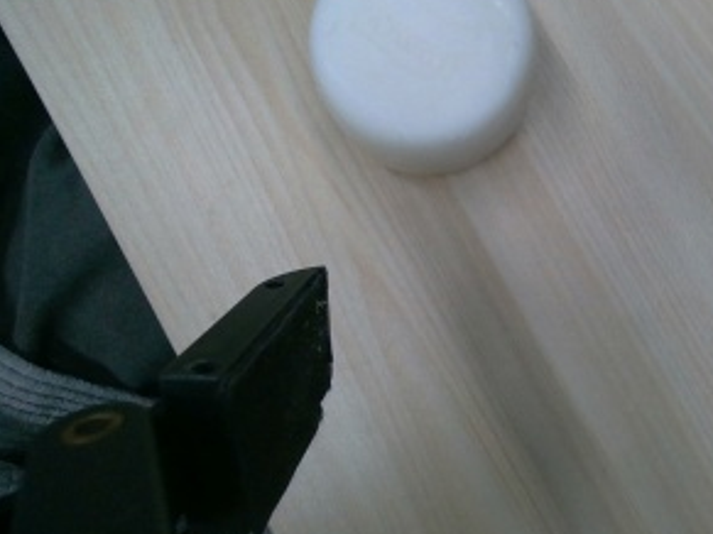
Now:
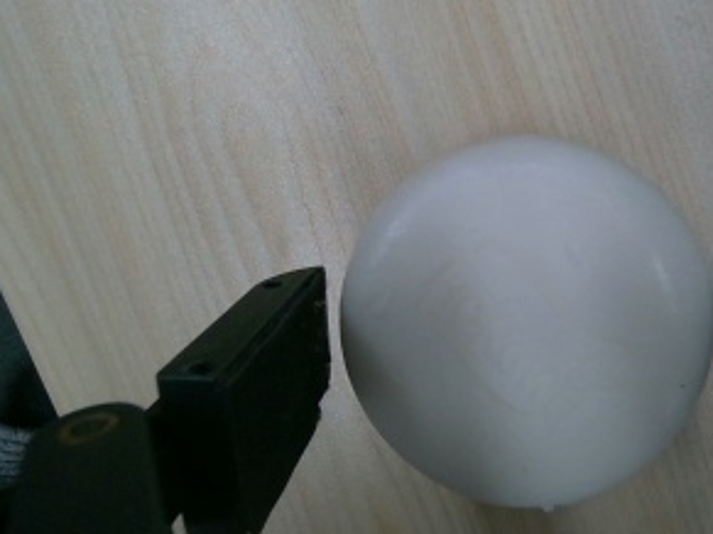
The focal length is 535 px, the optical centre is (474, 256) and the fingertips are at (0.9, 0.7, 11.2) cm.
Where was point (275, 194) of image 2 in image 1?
[259, 51]
